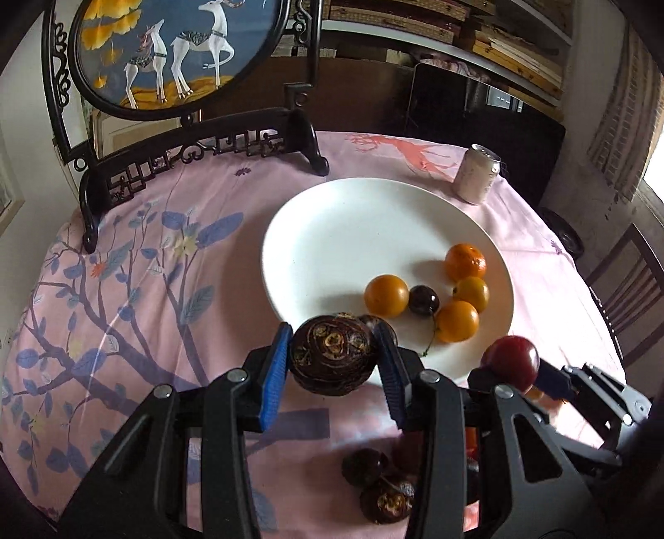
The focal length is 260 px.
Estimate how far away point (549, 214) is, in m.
1.031
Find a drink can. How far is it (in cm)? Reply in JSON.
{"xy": [477, 174], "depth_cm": 33.5}
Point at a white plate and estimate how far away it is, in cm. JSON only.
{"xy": [332, 232], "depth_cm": 27.8}
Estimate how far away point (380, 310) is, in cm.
19.7
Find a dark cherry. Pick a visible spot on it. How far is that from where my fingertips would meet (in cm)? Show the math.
Where the fingertips would meet: pixel (331, 329), depth ≈ 13.1 cm
Dark cherry: pixel (423, 301), depth ≈ 20.5 cm
Ahead = object depth - fingertip depth = 20.5 - 13.1 = 7.4 cm
Right of the fingertips ≈ 7.8 cm
Down from the fingertips ≈ -0.3 cm
Total distance = √(ahead² + right² + down²) = √(7.4² + 7.8² + (-0.3)²) = 10.8 cm
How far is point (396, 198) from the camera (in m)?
0.313
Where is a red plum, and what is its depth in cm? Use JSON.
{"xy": [513, 361], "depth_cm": 10.2}
